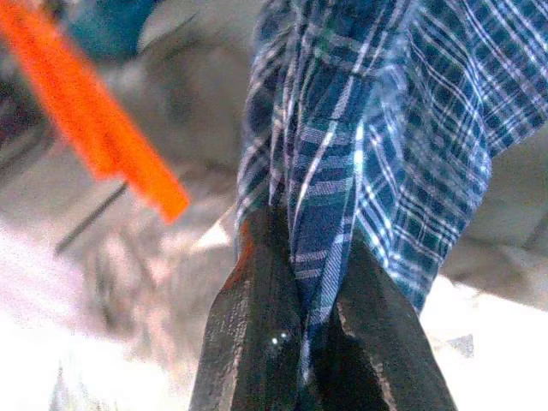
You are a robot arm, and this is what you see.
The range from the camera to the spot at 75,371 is 35 in.
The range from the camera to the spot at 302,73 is 3 in.
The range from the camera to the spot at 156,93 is 37 in.
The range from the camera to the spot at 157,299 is 38 in.
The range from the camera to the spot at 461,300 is 31 in.
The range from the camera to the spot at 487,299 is 30 in.
